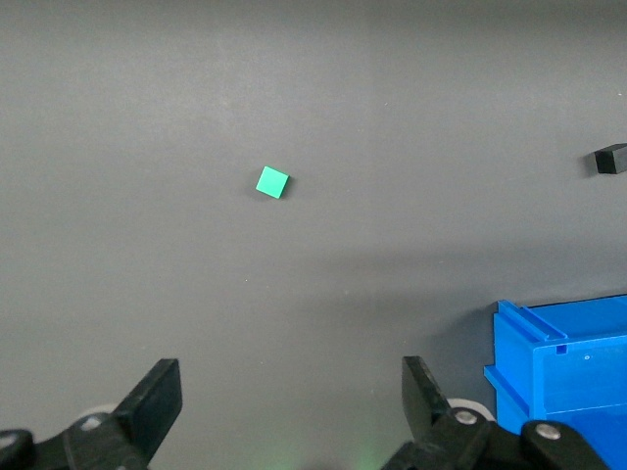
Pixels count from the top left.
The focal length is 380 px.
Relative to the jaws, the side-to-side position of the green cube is 2.1 inches to the left.
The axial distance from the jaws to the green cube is 15.2 inches.
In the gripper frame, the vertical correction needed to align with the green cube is 4.3 inches up.
